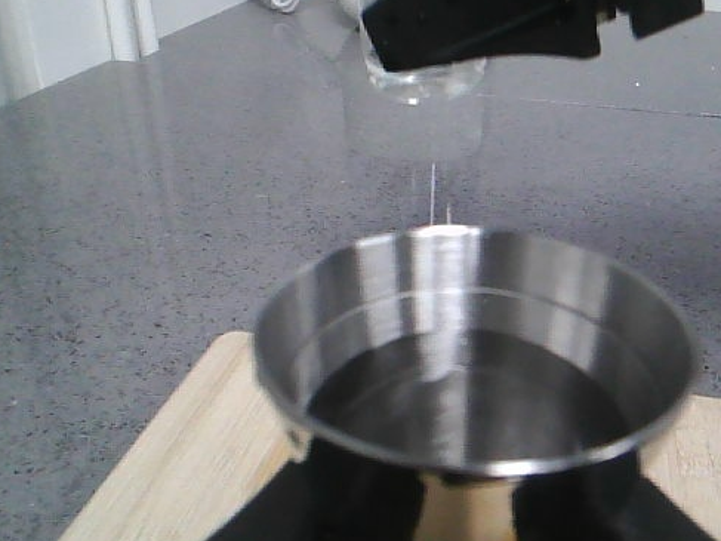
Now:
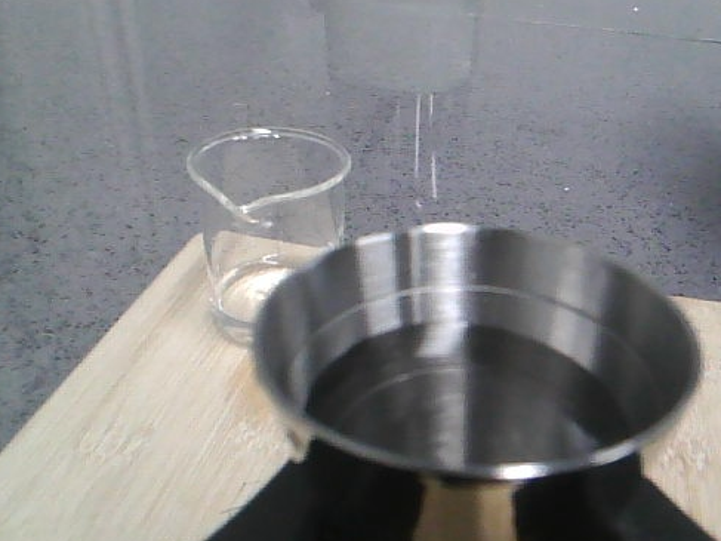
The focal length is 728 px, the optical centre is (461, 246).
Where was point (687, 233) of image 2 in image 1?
hidden
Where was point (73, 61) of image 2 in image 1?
[107, 156]
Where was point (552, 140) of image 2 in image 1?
[554, 224]
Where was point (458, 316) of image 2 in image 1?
moved
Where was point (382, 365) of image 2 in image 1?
moved
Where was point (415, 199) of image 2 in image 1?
hidden
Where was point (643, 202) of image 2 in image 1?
hidden
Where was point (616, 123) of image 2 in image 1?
[616, 205]
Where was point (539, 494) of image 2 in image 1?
on the gripper
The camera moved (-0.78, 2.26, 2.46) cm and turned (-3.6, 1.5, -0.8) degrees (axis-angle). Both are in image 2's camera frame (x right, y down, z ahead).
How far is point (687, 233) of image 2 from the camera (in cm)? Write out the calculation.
Same point in image 1: hidden, so can't triangulate
Depth by eye ≈ 37.5 cm
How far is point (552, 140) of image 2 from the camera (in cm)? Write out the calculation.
Same point in image 1: (554, 224)
Lens distortion: small
Without the rotation = (554, 224) rotated by (3.6, -1.5, 0.8) degrees = (536, 179)
Parallax in y = 179 − 140 = 39 px
Pixels from centre = 179 − 246 = -67 px
Depth = (focal length × move down − pixels from centre × move ahead) / parallax = (728 × 2.26 − (-67) × 2.46) / 39 = (1645.28 − (-164.82)) / 39 = 1810.1 / 39 = 46.4 cm
